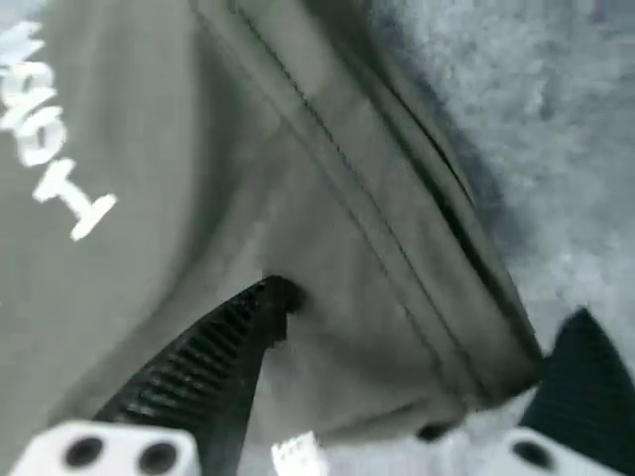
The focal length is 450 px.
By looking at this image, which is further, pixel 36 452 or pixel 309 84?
pixel 309 84

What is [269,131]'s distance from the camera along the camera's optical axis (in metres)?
0.121

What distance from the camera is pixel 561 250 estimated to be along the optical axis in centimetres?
13.1

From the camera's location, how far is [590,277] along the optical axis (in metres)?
0.132

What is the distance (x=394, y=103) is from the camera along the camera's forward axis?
4.55 inches

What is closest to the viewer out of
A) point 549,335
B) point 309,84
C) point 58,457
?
point 58,457

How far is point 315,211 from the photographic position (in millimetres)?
124

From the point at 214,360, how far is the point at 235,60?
2.89 inches

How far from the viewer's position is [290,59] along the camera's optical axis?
113 mm

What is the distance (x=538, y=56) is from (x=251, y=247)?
0.300ft

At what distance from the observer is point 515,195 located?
0.421 ft

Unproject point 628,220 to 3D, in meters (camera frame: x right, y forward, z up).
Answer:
(0.088, 0.125, 0.003)

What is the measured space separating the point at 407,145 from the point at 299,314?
0.189 ft

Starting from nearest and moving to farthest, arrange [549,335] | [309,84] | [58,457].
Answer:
[58,457], [309,84], [549,335]

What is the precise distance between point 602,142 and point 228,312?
10.8 centimetres

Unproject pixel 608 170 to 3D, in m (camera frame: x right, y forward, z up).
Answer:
(0.080, 0.122, 0.017)

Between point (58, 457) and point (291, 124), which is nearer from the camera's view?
point (58, 457)

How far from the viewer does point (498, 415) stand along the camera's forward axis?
150mm

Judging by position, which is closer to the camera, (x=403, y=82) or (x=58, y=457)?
(x=58, y=457)

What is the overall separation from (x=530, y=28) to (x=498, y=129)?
26 millimetres

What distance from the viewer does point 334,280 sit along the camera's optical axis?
0.420 ft

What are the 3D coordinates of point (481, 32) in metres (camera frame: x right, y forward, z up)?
(0.044, 0.118, 0.052)

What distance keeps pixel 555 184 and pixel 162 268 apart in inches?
4.43
